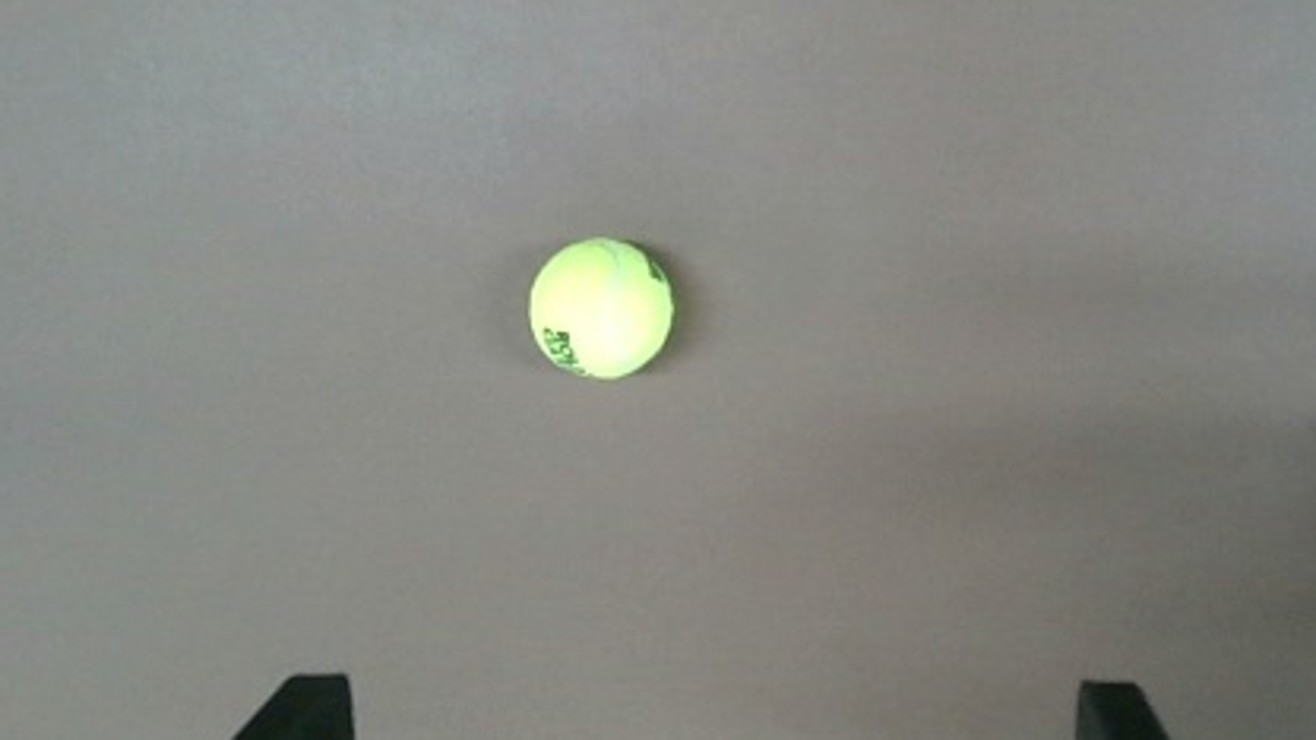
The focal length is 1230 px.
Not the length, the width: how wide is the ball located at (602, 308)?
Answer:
6.8 centimetres.
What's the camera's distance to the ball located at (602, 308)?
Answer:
58.0 centimetres.
